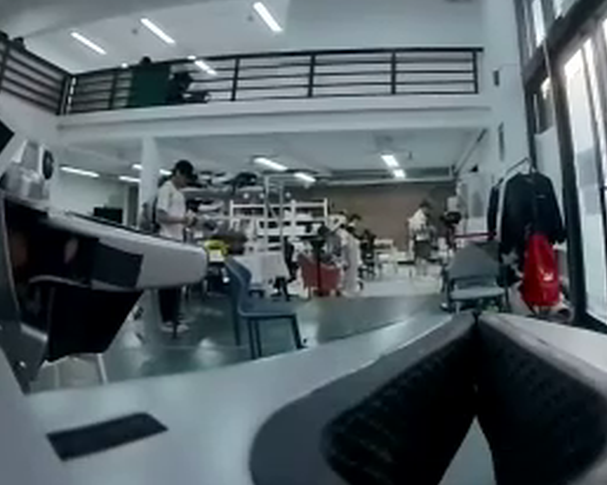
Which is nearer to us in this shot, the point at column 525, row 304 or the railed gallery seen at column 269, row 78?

Should be the point at column 525, row 304.

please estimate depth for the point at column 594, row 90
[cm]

164.8 centimetres or so.

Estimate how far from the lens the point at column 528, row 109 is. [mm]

Around 3165 millimetres.

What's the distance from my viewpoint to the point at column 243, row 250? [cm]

Maybe 400.6 centimetres.

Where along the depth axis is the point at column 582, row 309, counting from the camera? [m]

It's roughly 2.284 metres from the lens.

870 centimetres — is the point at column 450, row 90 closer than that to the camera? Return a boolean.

True

